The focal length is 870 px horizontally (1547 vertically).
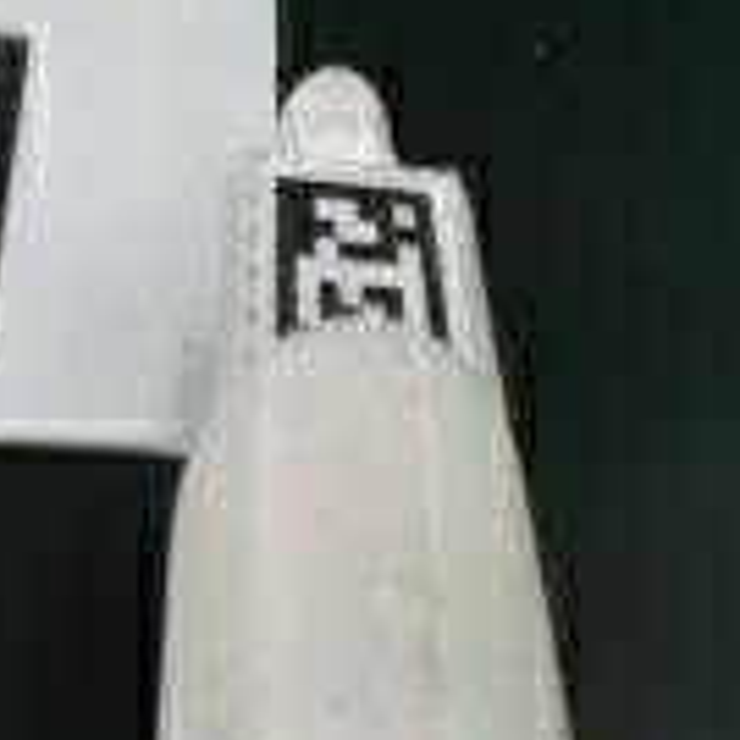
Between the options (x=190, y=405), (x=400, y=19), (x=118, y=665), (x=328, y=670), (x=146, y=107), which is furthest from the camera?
(x=400, y=19)

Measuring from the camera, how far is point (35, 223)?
15.4 cm

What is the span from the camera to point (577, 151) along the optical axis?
0.615ft

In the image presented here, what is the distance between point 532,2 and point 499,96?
2.3cm

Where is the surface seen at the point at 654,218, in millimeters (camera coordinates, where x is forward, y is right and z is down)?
(183, 58, -17)

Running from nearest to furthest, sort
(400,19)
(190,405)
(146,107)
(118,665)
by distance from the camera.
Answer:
(118,665) < (190,405) < (146,107) < (400,19)

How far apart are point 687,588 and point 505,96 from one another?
0.073m

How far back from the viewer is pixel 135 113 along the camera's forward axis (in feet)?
0.555

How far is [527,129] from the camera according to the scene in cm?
18.7

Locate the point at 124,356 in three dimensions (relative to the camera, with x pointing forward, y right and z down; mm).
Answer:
(145, -41, -1)

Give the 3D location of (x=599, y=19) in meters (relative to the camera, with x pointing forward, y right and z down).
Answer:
(0.207, 0.053, -0.045)

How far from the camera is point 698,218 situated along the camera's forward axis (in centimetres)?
18.5

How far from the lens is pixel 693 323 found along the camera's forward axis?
172 mm

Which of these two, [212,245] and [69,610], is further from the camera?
[212,245]

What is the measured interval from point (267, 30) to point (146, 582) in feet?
0.268

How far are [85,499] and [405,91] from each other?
8.6 cm

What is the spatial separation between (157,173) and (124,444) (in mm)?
37

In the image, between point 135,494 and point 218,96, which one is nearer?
point 135,494

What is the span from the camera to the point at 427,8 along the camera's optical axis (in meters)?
0.199

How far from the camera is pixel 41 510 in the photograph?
132mm

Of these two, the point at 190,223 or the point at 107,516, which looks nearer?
the point at 107,516

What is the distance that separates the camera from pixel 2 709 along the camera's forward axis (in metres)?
0.118

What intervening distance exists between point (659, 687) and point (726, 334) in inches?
2.05
